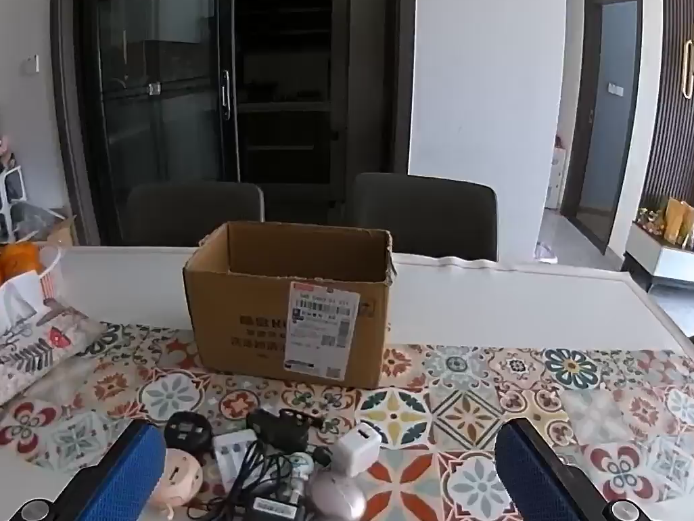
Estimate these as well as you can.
[INFO] white plug cube (x, y): x=358, y=448
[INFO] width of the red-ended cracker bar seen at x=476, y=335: Not in this picture
